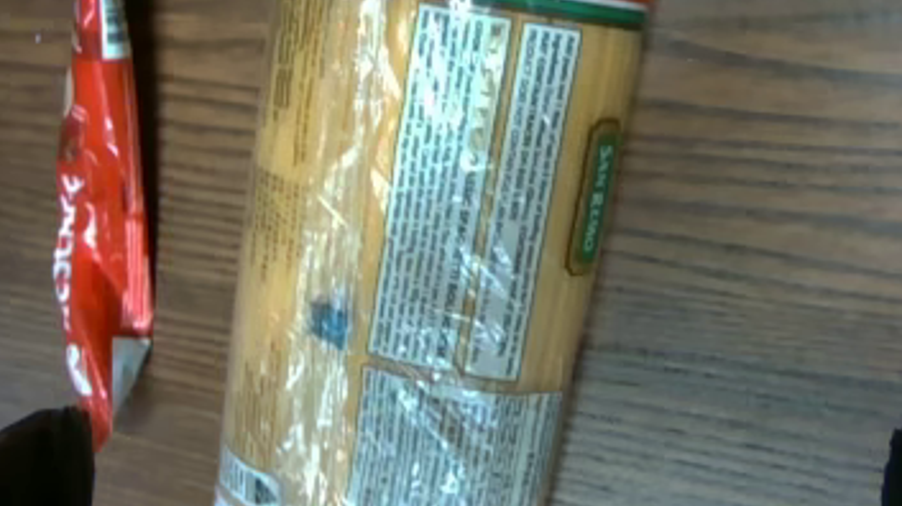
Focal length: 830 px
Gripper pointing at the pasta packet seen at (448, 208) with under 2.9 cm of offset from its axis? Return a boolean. True
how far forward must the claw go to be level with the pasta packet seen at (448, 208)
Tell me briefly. About 7.5 cm.
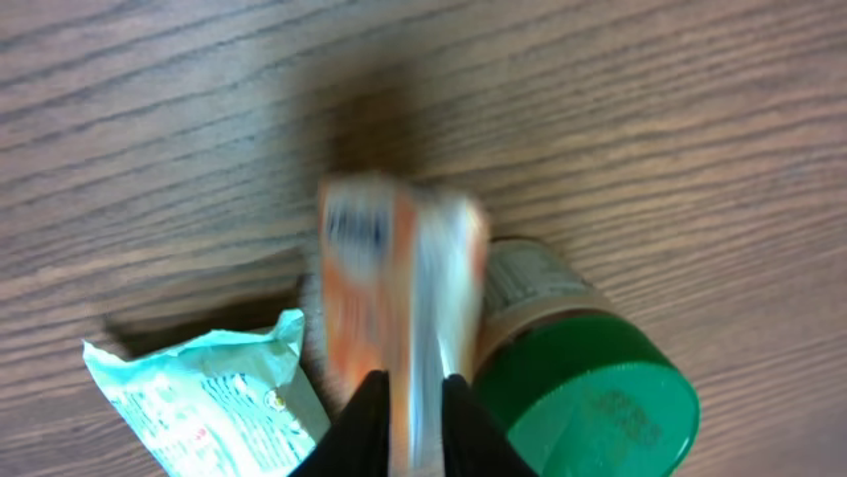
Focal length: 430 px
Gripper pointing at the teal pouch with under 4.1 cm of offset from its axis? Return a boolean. False
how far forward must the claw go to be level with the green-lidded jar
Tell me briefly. About 1.4 cm.
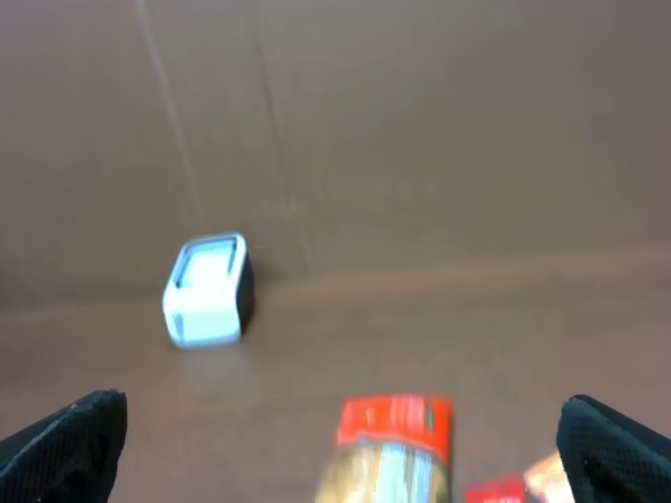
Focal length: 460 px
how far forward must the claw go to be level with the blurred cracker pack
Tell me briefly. About 14.4 cm.
